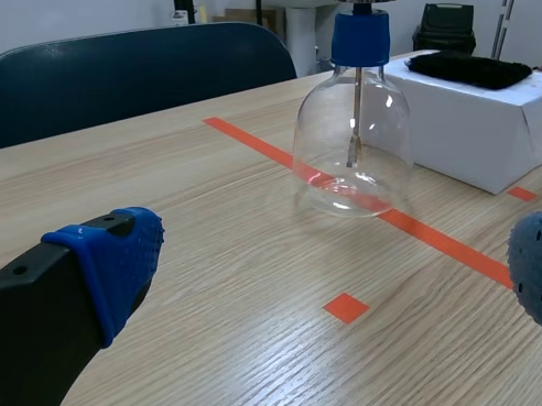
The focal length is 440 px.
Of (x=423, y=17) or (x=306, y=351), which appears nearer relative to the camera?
(x=306, y=351)

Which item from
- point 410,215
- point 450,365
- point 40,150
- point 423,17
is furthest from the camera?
point 423,17

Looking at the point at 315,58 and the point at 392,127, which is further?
the point at 315,58

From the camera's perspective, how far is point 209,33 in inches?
25.43

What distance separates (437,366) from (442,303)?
49 millimetres

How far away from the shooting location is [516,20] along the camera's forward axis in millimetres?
2344

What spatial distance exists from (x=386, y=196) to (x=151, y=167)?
8.85 inches

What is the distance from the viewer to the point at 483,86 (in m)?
0.355

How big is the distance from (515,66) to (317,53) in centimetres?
226.4

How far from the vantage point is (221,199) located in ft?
1.200

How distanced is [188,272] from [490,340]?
0.188 m

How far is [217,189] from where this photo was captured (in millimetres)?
379

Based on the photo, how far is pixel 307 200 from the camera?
0.339m

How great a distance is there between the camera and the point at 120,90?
1.936ft

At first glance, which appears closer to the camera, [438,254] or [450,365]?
[450,365]

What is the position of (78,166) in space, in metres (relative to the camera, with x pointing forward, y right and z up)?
(0.427, -0.184, 0.034)

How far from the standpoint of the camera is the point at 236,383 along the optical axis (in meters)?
0.213

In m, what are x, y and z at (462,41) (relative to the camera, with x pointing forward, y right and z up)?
(2.198, 0.971, 0.822)

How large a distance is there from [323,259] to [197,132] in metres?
0.252

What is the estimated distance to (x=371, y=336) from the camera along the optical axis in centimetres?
23.5

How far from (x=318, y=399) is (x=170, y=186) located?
0.792 ft

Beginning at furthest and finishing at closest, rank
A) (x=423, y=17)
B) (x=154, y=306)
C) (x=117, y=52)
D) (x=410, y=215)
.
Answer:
1. (x=423, y=17)
2. (x=117, y=52)
3. (x=410, y=215)
4. (x=154, y=306)

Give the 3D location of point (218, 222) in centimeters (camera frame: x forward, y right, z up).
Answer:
(33.7, -4.0, -1.6)
